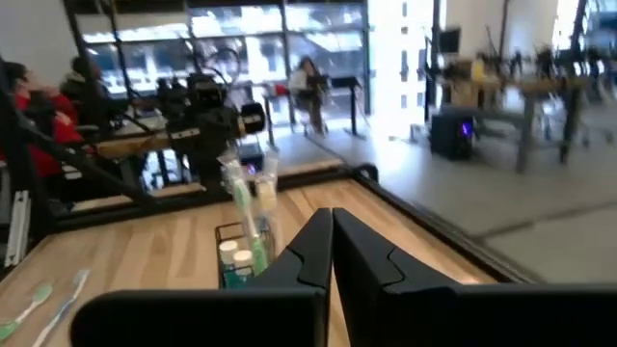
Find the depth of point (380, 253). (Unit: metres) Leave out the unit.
0.072
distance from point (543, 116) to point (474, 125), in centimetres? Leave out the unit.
74.1
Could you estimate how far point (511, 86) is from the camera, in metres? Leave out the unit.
2.841
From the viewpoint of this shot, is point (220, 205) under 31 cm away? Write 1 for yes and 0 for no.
0
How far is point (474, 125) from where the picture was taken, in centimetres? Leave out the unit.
327.9
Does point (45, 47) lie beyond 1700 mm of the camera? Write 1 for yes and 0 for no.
1
